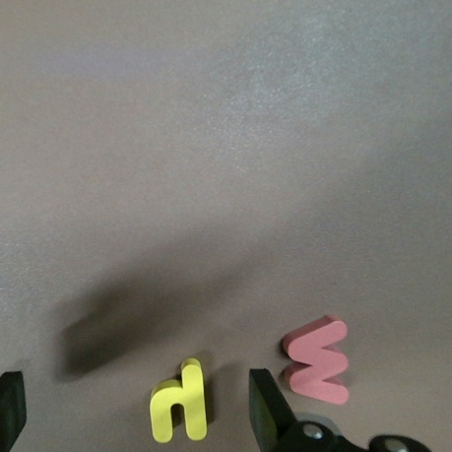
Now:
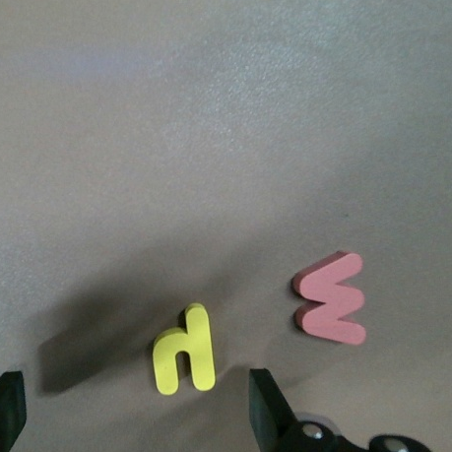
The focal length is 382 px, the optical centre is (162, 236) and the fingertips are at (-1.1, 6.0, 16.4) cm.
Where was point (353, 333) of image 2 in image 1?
[336, 393]
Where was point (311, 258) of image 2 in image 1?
[300, 321]
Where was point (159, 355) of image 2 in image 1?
[155, 407]
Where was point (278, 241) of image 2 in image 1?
[270, 304]
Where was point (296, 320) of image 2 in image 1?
[284, 379]
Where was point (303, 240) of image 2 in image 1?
[294, 303]
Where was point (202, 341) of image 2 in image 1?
[195, 395]
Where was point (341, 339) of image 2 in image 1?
[325, 398]
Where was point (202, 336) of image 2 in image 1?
[195, 390]
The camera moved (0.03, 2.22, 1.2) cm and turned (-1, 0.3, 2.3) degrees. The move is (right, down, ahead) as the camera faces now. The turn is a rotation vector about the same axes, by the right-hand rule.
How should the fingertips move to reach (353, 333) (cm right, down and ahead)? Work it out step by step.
In image 1: (336, 393)
Lens distortion: small
Corrected for the turn = (336, 393) rotated by (1, -0.3, -2.3) degrees = (338, 378)
Parallax in y = 378 - 333 = 45 px
Pixels from centre = 378 - 236 = 142 px
Depth = (focal length * move down - pixels from centre * move ahead) / parallax = (382 * 2.22 - 142 * 1.2) / 45 = (848.04 - 170.4) / 45 = 677.64 / 45 = 15.1 cm
Right of the camera = (x - centre x) * depth / focal length = (353 - 162) * 15.1 / 382 = 7.5 cm
Down from the camera = (y - centre y) * depth / focal length = (333 - 236) * 15.1 / 382 = 3.8 cm
From the fingertips = (right, down, depth) - fingertips = (7.5, 3.8, 15.1) - (-1.1, 6.0, 16.4) = (8.6, -2.2, -1.3) cm
Between the fingers? no
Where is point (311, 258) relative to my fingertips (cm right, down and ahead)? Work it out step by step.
In image 1: (300, 321)
Lens distortion: small
Corrected for the turn = (300, 321) rotated by (1, -0.3, -2.3) degrees = (300, 308)
Parallax in y = 308 - 258 = 50 px
Pixels from centre = 308 - 236 = 72 px
Depth = (focal length * move down - pixels from centre * move ahead) / parallax = (382 * 2.22 - 72 * 1.2) / 50 = (848.04 - 86.4) / 50 = 761.64 / 50 = 15.2 cm
Right of the camera = (x - centre x) * depth / focal length = (311 - 162) * 15.2 / 382 = 5.9 cm
Down from the camera = (y - centre y) * depth / focal length = (258 - 236) * 15.2 / 382 = 0.9 cm
From the fingertips = (right, down, depth) - fingertips = (5.9, 0.9, 15.2) - (-1.1, 6.0, 16.4) = (7.0, -5.1, -1.2) cm
Between the fingers? no
